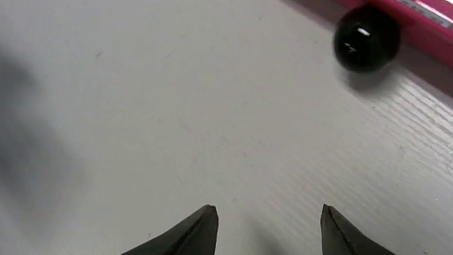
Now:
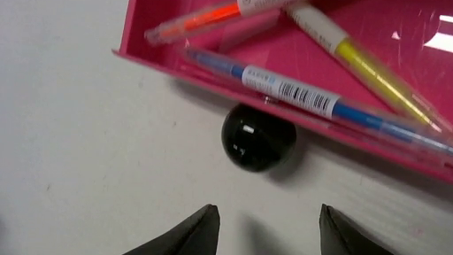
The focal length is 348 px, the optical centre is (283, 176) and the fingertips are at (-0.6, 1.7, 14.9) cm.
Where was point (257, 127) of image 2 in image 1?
[374, 31]
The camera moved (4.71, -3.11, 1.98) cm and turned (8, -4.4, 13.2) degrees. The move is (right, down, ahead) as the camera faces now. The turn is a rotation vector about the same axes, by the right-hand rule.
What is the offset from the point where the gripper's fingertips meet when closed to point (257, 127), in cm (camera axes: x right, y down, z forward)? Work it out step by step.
Match in image 1: (374, 31)
Lens distortion: small
With the camera's turn undone = (374, 31) rotated by (-8, 4.4, -13.2) degrees = (368, 64)
Disparity in x = 368 − 257 = 111 px
Pixels from centre = 368 − 283 = 85 px
Depth = (focal length × move right − pixels from centre × move ahead) / disparity = (348 × 4.71 − 85 × 1.98) / 111 = (1639.08 − 168.3) / 111 = 1470.78 / 111 = 13.3 cm
Right of the camera = (x − centre x) × depth / focal length = (257 − 283) × 13.3 / 348 = -1.0 cm
Down from the camera = (y − centre y) × depth / focal length = (127 − 176) × 13.3 / 348 = -1.9 cm
Offset = (right, down, depth) − fingertips = (-1.0, -1.9, 13.3) − (-0.6, 1.7, 14.9) = (-0.4, -3.6, -1.6) cm
If I closed now, would that point be between the fingertips? no
